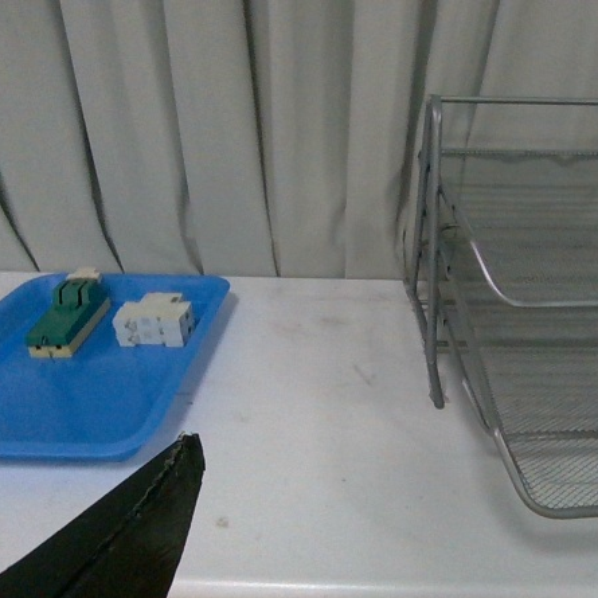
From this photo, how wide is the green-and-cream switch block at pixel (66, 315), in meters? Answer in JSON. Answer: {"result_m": 0.055}
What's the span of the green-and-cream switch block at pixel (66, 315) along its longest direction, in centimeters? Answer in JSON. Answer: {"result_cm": 11.9}
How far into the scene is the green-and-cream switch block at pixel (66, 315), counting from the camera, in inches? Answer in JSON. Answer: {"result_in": 22.9}
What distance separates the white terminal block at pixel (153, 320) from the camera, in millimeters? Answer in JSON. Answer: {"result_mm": 567}
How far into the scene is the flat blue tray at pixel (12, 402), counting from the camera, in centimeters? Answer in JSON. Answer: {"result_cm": 51.4}
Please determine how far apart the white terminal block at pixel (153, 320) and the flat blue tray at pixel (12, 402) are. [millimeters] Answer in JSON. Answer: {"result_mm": 151}
